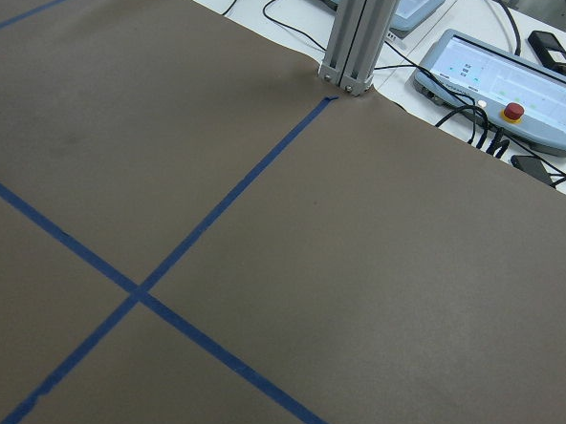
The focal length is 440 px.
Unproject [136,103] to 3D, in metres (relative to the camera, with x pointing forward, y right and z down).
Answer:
(0.519, -0.173, -0.128)

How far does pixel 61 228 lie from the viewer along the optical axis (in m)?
0.408

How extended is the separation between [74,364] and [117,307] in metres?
0.053

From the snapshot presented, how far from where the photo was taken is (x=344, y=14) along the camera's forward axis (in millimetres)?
516

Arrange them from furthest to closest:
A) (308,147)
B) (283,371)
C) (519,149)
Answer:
(519,149), (308,147), (283,371)

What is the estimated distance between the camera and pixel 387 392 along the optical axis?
0.366m

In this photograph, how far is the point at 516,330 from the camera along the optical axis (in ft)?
1.371

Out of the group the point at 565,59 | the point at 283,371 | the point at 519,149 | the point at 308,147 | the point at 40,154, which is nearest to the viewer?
the point at 283,371

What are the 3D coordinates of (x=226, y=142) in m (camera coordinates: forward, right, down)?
(0.504, -0.065, -0.079)

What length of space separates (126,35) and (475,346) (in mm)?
560

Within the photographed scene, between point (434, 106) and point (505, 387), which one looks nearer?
point (505, 387)

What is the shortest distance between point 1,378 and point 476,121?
0.732 m

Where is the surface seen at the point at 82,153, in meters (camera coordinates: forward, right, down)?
(0.463, -0.210, -0.062)

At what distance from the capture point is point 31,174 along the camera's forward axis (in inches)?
17.23

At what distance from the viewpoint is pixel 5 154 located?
1.468ft

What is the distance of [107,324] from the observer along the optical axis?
0.363 metres

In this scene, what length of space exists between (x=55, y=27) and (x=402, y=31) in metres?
0.627

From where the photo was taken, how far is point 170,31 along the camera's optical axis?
0.613 metres

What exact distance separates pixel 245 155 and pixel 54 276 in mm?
227

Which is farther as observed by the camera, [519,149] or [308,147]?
[519,149]

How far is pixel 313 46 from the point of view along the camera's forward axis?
83.1 centimetres

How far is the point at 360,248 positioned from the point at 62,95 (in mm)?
380

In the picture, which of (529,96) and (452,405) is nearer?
(452,405)
